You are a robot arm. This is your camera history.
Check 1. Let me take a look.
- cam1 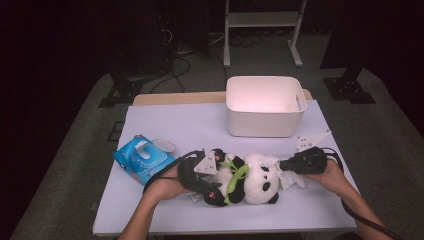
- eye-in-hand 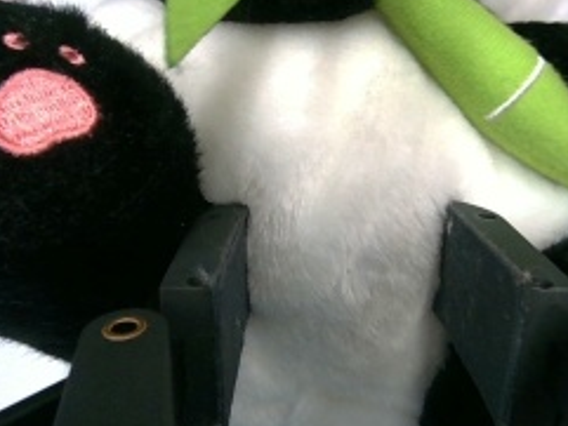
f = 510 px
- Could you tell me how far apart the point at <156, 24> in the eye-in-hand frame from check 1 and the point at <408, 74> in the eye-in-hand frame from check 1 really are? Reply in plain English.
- About 4.9 centimetres apart.
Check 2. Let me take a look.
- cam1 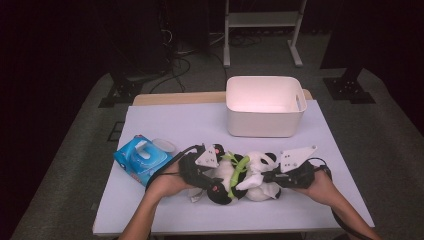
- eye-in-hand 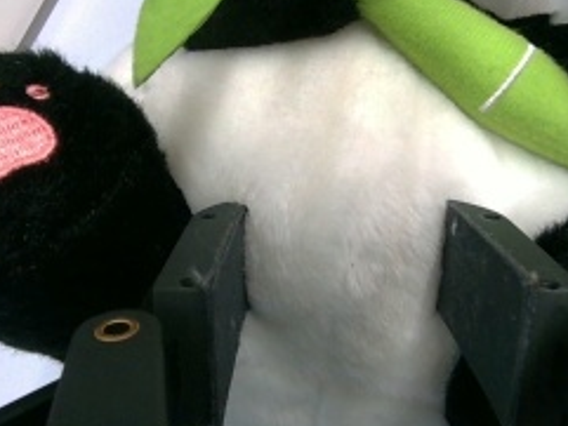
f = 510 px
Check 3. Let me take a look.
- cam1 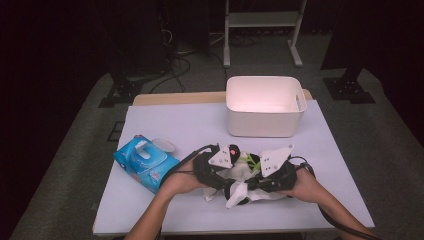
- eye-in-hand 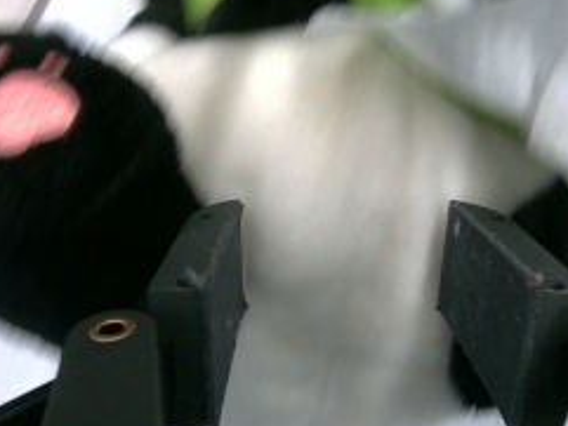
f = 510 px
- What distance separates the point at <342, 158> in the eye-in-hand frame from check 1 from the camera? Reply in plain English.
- Close to 9.4 centimetres.
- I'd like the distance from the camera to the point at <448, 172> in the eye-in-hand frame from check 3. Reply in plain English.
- I'd say 9.7 centimetres.
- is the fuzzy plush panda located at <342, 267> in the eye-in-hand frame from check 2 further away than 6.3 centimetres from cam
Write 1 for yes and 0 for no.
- 1
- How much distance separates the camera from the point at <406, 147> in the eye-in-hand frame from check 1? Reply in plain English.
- Roughly 9.4 centimetres.
